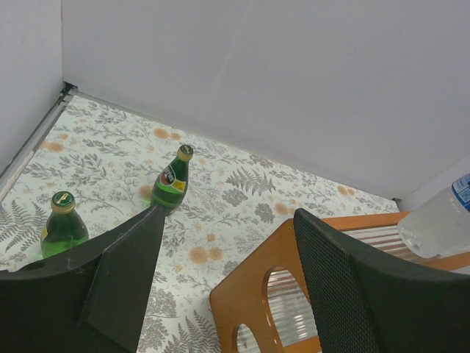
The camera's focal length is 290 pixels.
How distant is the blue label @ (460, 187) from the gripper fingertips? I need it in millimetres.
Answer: about 372 millimetres
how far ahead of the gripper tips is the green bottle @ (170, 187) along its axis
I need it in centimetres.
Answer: about 26.2 centimetres
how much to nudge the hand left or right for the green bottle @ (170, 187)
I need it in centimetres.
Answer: 11.3 centimetres left
